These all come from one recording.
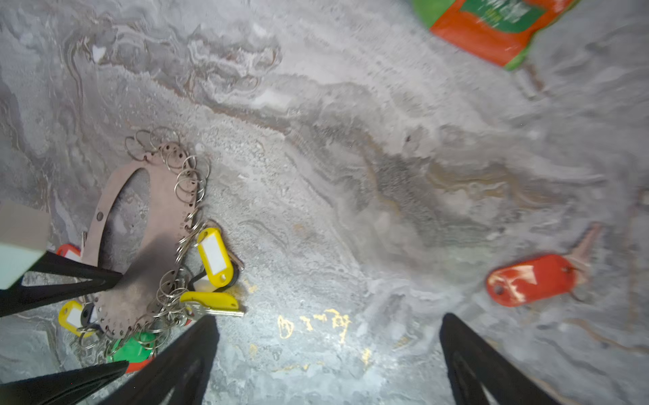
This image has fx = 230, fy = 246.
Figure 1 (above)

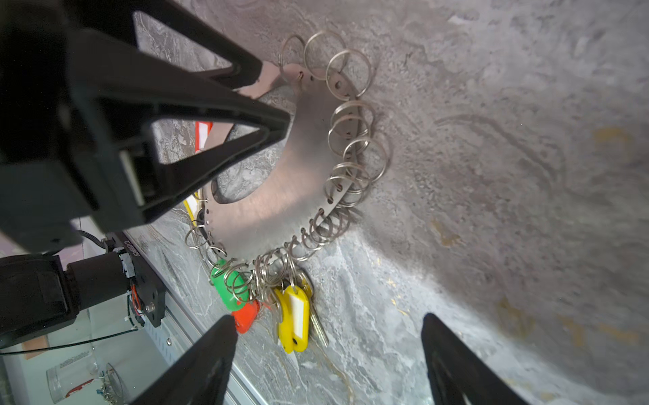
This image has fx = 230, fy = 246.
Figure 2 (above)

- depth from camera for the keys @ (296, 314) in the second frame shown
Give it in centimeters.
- 16 centimetres
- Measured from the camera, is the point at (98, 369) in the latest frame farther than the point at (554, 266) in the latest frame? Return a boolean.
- true
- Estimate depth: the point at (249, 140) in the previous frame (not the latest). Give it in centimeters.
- 20 centimetres
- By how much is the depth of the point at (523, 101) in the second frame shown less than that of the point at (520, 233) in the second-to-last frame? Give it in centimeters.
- 6 centimetres
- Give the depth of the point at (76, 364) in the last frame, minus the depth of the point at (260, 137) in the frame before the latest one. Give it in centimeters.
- 41 centimetres
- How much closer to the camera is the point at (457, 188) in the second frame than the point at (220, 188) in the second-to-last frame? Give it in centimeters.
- 10 centimetres
